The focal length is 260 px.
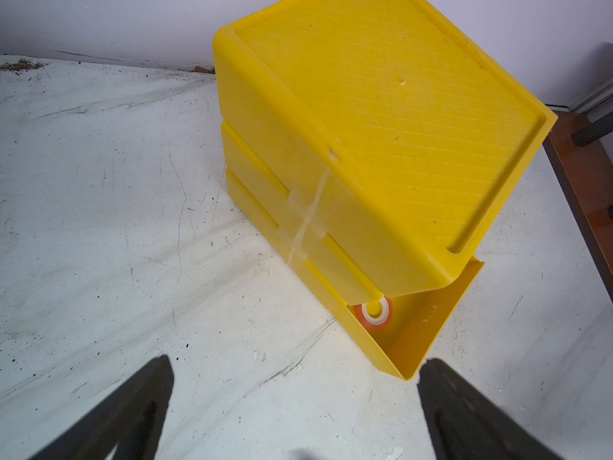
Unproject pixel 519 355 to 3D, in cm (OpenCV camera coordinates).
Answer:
(31.4, 17.3, 39.2)

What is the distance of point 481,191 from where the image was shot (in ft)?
0.572

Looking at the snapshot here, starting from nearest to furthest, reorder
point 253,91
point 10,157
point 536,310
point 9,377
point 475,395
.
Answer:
1. point 475,395
2. point 253,91
3. point 9,377
4. point 10,157
5. point 536,310

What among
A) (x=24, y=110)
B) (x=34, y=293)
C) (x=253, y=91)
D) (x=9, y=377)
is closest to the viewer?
(x=253, y=91)

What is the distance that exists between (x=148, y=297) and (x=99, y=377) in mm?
86

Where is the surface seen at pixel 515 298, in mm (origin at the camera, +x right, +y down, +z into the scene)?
(333, 102, 423)

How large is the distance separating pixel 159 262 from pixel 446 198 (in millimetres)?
319

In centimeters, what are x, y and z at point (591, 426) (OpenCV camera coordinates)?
(40.4, 26.1, 38.2)

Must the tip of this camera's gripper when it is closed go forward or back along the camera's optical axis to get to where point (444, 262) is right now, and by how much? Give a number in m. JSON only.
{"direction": "forward", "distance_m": 0.051}

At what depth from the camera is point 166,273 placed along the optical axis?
1.042ft

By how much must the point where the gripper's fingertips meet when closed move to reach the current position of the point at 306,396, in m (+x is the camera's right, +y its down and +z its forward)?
(0.002, 0.136, 0.214)

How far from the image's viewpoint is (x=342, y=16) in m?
0.198

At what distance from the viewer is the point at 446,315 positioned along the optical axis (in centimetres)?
30.4

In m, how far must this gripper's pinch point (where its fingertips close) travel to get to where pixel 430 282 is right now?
0.096

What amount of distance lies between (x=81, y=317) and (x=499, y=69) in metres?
0.468

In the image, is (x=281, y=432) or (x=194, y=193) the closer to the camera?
(x=281, y=432)

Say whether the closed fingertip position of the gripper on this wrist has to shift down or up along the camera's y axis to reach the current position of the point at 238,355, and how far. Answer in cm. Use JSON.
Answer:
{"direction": "down", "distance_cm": 9.1}

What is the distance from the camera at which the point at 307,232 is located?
0.234 metres

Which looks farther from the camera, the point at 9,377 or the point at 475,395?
the point at 9,377

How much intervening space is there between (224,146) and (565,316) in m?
0.574

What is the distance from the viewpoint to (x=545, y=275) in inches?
17.85

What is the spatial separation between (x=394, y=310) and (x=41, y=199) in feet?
1.562

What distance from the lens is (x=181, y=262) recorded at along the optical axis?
0.326 m

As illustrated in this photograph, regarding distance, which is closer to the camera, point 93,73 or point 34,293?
point 34,293

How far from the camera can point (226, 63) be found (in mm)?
168

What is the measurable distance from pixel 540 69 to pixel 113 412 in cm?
75.6

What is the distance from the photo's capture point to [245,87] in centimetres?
16.8
